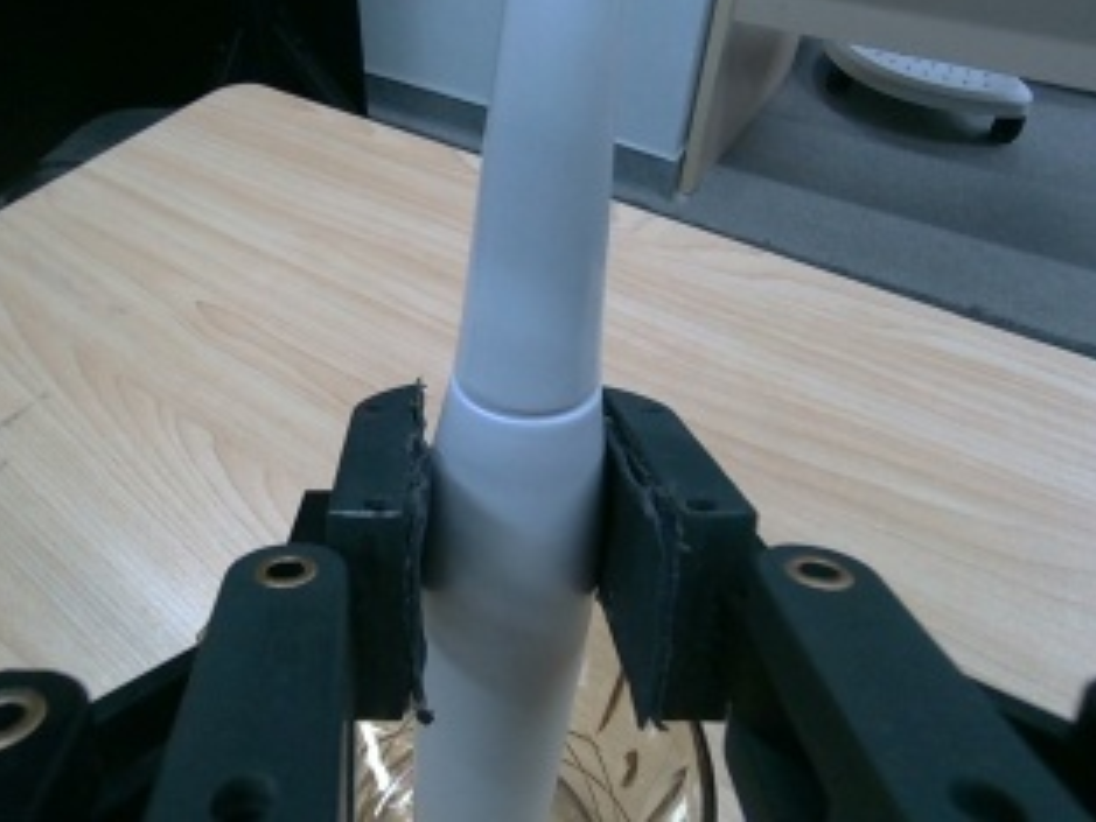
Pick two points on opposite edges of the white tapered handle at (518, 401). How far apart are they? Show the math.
Real span: about 1.7 cm
Opposite edges: (445, 398), (598, 405)
Apparent span = sqrt((598 - 445)^2 + (405 - 398)^2) = 153 px
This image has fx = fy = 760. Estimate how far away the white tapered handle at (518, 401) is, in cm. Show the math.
Distance = focal length * real span / apparent span = 760 * 1.7 / 153 = 8.4 cm
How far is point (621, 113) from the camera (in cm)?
138.2
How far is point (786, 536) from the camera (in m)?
0.27
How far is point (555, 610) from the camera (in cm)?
9.2
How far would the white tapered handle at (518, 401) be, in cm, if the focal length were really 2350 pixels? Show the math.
Distance = focal length * real span / apparent span = 2350 * 1.7 / 153 = 26.1 cm
